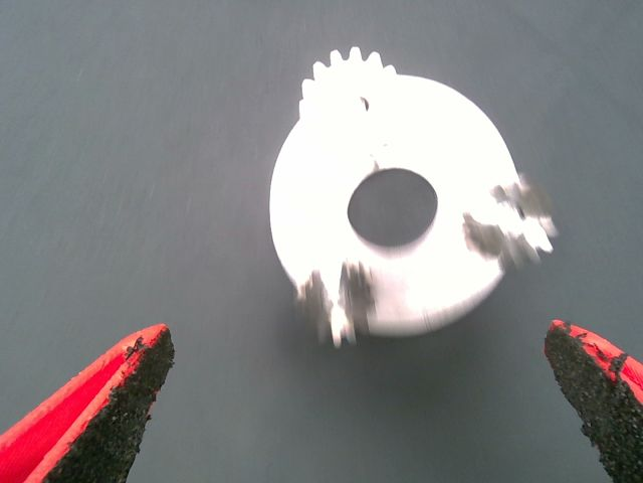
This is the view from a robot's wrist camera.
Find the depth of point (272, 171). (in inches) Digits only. 8.6
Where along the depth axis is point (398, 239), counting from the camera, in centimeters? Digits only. 21.5
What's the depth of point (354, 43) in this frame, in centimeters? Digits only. 20.7
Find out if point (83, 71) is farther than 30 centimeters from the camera No.
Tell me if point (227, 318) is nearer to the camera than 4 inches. No.
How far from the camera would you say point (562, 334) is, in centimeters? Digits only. 9.0
